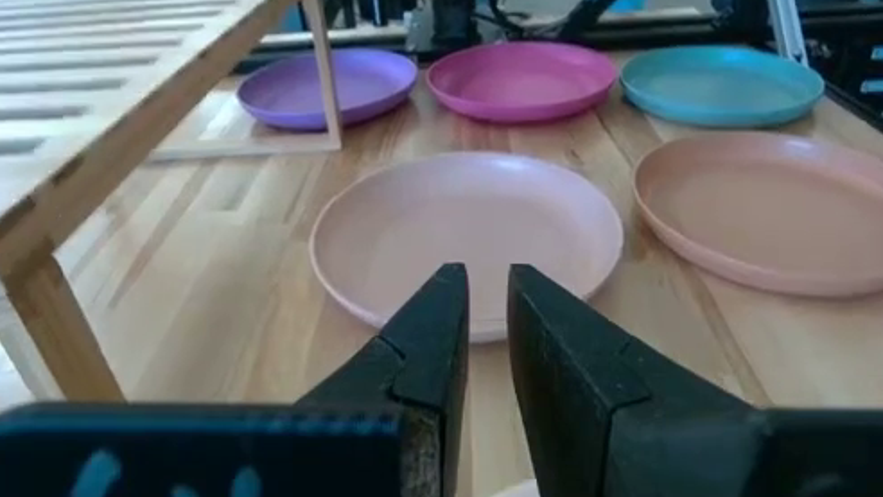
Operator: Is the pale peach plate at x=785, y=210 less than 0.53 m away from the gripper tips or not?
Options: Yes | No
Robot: Yes
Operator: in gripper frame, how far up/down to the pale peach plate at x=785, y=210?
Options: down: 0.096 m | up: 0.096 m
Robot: down: 0.096 m
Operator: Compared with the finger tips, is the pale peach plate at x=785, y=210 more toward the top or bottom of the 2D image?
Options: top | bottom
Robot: top
